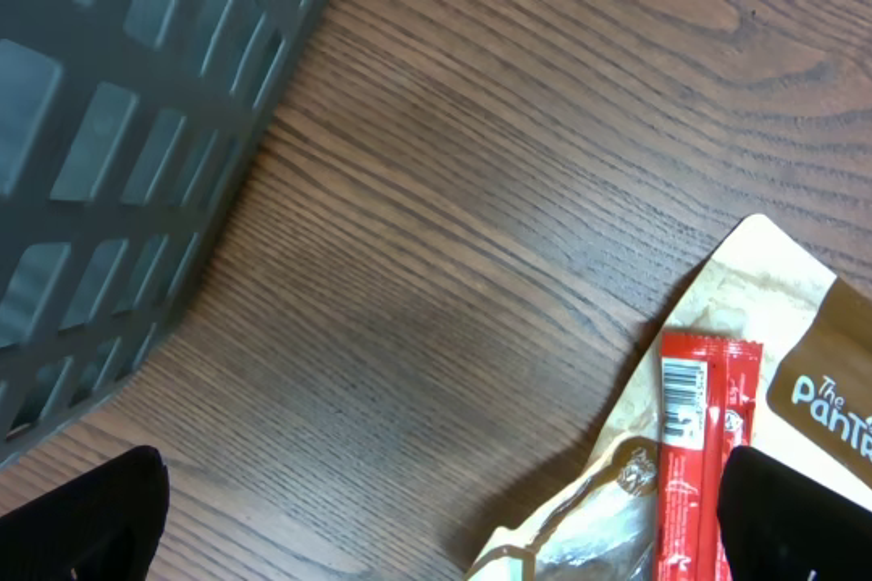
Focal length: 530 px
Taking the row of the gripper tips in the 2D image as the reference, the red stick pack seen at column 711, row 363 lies above it.
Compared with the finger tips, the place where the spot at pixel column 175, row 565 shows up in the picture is lower.
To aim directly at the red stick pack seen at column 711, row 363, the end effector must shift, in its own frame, down.
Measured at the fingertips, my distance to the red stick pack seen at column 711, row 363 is 142 mm.
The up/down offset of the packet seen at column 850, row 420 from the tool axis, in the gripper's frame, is 58 mm down.
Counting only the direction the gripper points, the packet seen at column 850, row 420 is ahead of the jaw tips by 85 mm.
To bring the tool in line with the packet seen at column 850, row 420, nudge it right.
